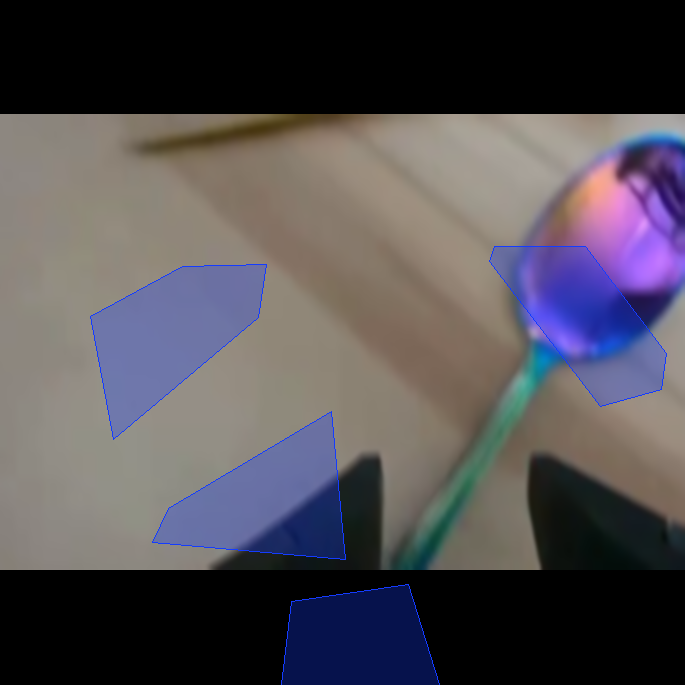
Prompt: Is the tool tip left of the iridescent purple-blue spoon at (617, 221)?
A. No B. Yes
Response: B

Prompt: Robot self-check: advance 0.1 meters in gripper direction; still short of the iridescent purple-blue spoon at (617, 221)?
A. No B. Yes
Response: A

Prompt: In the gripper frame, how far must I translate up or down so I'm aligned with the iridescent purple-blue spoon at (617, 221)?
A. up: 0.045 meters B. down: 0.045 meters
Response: A

